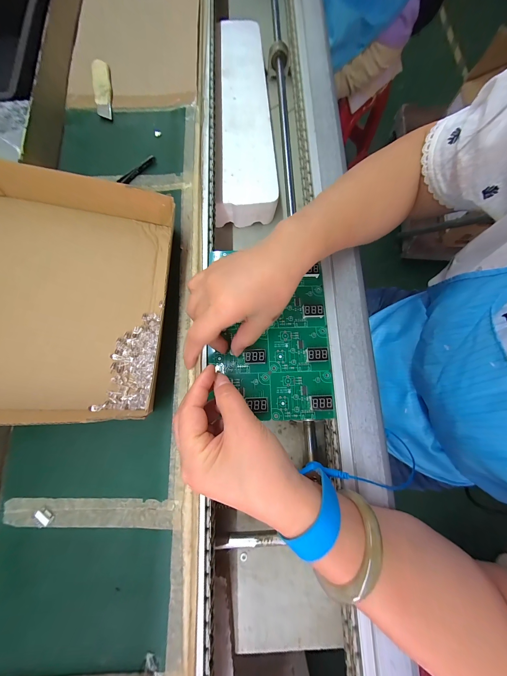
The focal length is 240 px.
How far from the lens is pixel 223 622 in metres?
0.297

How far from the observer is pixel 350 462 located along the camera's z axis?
246 millimetres

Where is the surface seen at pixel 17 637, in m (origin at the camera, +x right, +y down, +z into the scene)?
(-0.205, 0.260, 0.214)

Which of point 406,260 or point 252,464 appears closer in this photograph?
point 252,464

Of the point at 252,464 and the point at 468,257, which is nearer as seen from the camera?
the point at 252,464

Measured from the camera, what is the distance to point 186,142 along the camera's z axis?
32.5 cm

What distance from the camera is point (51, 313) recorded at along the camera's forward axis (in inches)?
10.07

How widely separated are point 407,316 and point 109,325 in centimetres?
41.5

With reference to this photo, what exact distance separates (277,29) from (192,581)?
0.967m

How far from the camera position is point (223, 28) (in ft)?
1.493

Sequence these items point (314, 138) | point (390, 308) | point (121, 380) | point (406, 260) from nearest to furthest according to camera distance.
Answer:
point (121, 380)
point (314, 138)
point (390, 308)
point (406, 260)

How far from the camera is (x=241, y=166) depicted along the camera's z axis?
1.292ft

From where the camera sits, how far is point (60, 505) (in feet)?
0.776

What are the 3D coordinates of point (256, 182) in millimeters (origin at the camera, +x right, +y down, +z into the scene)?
(6, -257, 389)

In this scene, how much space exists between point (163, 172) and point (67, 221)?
0.137 metres

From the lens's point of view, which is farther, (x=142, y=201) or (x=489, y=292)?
(x=142, y=201)

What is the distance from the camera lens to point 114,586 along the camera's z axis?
0.220m

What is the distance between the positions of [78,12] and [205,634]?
0.866 meters

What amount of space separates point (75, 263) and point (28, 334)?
0.087 meters

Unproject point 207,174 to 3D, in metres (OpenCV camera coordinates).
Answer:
(-0.062, -0.225, 0.324)

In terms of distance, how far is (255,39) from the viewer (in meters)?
0.462

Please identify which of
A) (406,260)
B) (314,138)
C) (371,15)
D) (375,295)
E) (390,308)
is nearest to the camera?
(314,138)

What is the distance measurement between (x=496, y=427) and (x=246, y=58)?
0.689 meters
